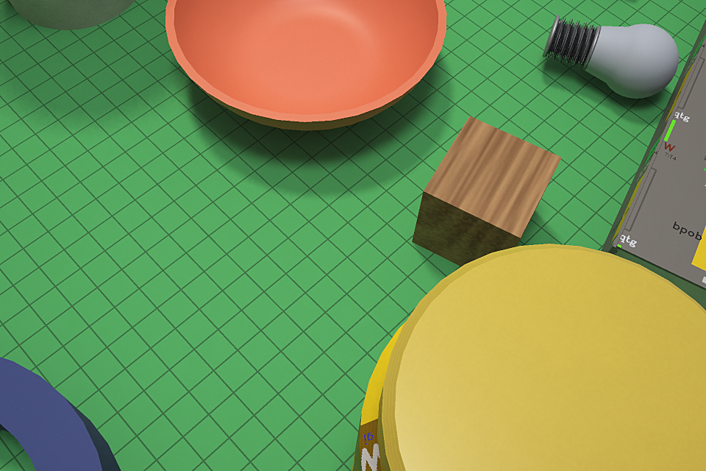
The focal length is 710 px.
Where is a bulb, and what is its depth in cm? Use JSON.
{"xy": [618, 54], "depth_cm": 25.9}
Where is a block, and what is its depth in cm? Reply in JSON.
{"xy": [482, 193], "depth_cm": 21.4}
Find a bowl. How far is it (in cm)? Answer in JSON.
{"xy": [306, 55], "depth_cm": 27.6}
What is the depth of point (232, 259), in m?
0.236
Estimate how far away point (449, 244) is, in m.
0.230
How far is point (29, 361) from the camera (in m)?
0.217
